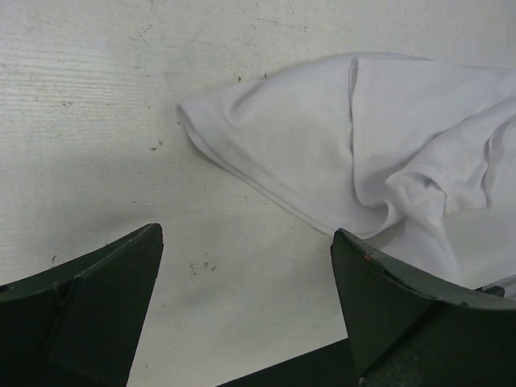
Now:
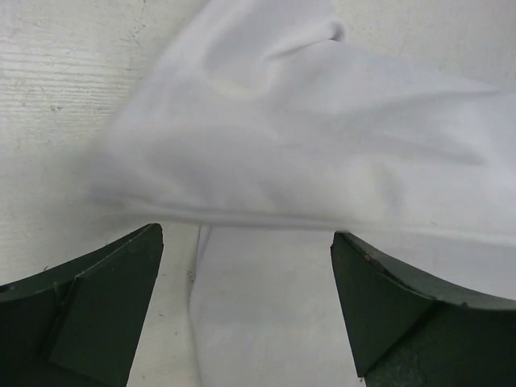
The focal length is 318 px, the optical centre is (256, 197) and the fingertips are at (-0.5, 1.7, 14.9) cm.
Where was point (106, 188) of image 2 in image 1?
[113, 182]
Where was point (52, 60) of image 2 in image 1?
[64, 58]
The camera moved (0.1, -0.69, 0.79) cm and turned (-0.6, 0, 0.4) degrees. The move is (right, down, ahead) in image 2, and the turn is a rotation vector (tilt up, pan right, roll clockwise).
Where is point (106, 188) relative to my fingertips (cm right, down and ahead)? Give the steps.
Match in image 1: (113, 182)
Lens distortion: small
Corrected for the turn = (113, 182) rotated by (0.6, 0, -0.4) degrees = (113, 180)
Shift in y = 180 − 188 = -8 px, too small to triangulate
Depth ≈ 20.8 cm
Right of the camera = (x − centre x) × depth / focal length = (106 − 256) × 20.8 / 318 = -9.8 cm
Down from the camera = (y − centre y) × depth / focal length = (188 − 197) × 20.8 / 318 = -0.6 cm
Offset = (right, down, depth) − fingertips = (-9.8, -0.6, 20.8) − (-0.5, 1.7, 14.9) = (-9.3, -2.3, 5.9) cm
If I closed now, would that point be between the fingertips? no
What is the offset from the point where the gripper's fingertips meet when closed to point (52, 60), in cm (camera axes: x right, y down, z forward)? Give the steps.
Match in image 1: (64, 58)
Lens distortion: small
Corrected for the turn = (64, 58) rotated by (0.6, 0, -0.4) degrees = (62, 55)
Shift in x = 62 − 52 = 10 px
Pixels from centre = 62 − 256 = -194 px
Depth = (focal length × move right − pixels from centre × move ahead) / shift = (318 × 0.1 − (-194) × 0.79) / 10 = (31.8 − (-153.26)) / 10 = 185.06 / 10 = 18.5 cm
Right of the camera ≈ -12.0 cm
Down from the camera ≈ -8.1 cm
Offset = (right, down, depth) − fingertips = (-12.0, -8.1, 18.5) − (-0.5, 1.7, 14.9) = (-11.5, -9.8, 3.6) cm
If I closed now, would that point be between the fingertips? no
